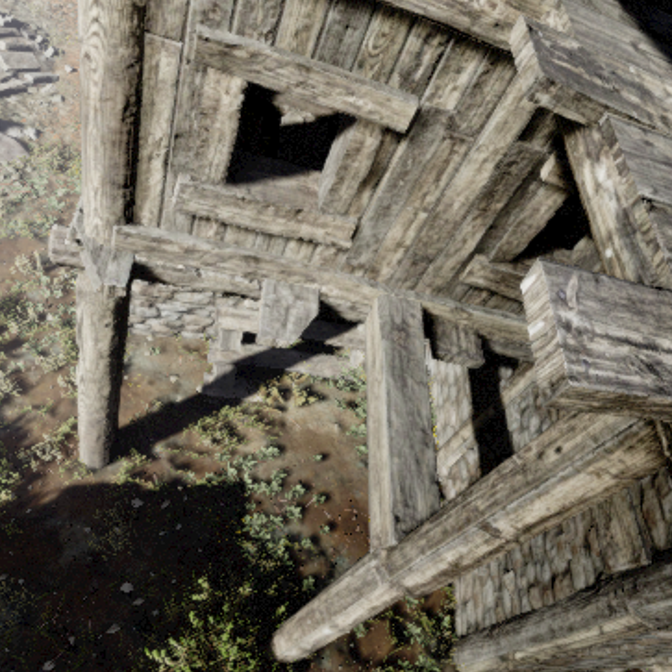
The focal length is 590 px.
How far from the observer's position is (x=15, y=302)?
9755mm

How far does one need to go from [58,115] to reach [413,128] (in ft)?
37.8

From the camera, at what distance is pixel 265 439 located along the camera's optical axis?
8644mm

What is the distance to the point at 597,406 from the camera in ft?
5.64

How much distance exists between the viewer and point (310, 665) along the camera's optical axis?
679cm

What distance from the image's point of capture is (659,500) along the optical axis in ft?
15.1

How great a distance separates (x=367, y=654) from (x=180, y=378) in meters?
4.75

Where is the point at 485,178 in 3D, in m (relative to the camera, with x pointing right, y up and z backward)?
(1.10, 1.12, -4.25)

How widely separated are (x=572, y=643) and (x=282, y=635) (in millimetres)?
2971

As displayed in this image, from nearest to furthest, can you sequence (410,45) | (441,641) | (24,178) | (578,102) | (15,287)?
(578,102) < (410,45) < (441,641) < (15,287) < (24,178)

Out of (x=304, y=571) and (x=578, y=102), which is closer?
(x=578, y=102)

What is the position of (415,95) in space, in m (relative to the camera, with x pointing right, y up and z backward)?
(0.53, 1.52, -3.85)

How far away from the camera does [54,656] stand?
6.64m

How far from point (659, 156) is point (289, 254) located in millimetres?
3129

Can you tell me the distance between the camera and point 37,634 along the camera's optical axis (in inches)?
267

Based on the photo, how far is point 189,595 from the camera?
7.08 m

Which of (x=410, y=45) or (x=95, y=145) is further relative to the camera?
(x=95, y=145)

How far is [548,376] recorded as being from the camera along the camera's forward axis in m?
1.72

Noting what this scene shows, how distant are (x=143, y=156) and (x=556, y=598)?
532 cm

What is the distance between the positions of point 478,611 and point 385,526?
11.7 ft

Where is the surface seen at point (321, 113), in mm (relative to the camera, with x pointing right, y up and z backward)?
(-118, 2352, -6538)

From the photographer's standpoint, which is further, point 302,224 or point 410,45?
point 302,224

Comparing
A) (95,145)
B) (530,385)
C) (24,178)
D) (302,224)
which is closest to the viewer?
(95,145)
